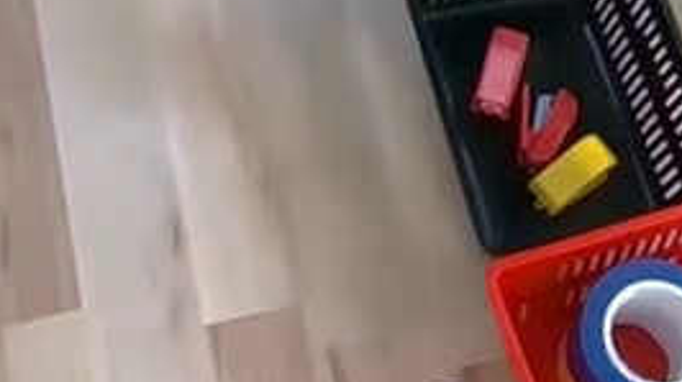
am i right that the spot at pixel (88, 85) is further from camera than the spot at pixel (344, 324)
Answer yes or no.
yes
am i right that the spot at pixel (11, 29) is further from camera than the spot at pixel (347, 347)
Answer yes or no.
yes
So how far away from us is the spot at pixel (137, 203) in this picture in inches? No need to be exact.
15
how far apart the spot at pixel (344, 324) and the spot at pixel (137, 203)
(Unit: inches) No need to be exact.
4
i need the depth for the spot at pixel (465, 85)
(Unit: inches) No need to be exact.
16
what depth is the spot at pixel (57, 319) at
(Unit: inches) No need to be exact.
14
